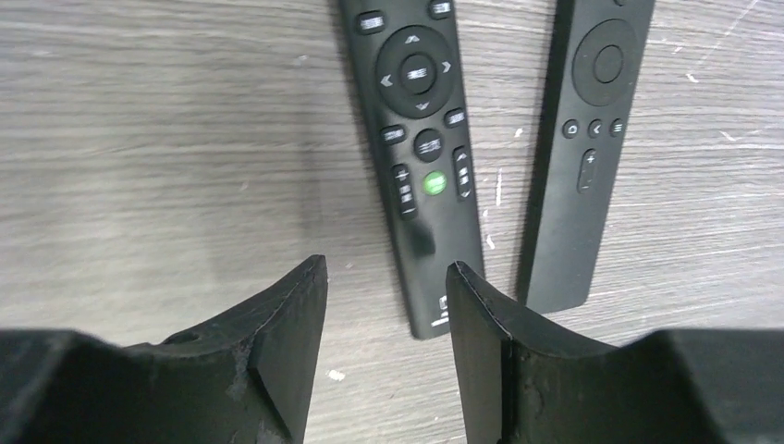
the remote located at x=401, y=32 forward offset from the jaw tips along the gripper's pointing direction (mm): 48
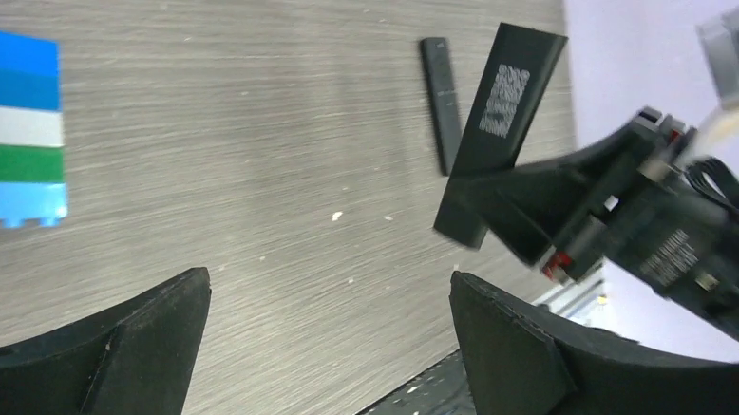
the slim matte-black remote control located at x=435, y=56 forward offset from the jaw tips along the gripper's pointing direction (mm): 344
